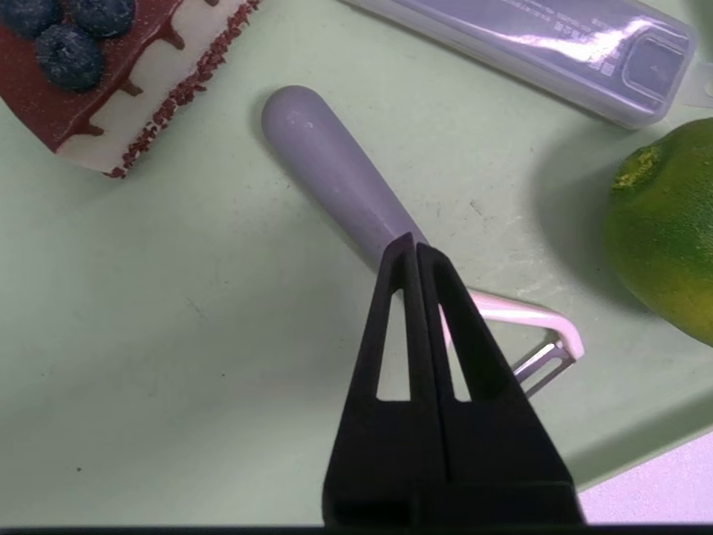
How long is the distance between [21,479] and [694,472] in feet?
0.885

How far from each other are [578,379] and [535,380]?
0.70 inches

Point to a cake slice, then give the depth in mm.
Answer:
(100, 67), 131 mm

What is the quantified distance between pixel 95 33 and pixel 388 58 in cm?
9.4

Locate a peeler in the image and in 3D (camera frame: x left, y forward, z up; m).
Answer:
(337,174), at (0.006, 0.160, 0.031)

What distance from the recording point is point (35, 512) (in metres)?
0.189

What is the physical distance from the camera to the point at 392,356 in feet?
0.609

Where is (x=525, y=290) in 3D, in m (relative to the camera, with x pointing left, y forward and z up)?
(-0.065, 0.182, -0.009)

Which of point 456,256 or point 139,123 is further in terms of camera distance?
point 456,256

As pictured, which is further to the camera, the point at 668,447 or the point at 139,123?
the point at 668,447

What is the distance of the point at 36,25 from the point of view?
0.126 meters

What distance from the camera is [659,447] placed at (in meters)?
0.181

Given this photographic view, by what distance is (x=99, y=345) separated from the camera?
0.603 feet

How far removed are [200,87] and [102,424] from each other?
13.3 cm

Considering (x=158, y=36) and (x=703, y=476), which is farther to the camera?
(x=703, y=476)

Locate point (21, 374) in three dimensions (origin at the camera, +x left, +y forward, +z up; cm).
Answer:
(12.7, 18.5, -4.1)

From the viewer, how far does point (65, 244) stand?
0.592 ft

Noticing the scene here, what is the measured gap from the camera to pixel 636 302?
182 millimetres

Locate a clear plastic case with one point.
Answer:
(552, 52)

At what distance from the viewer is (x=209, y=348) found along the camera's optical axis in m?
0.184
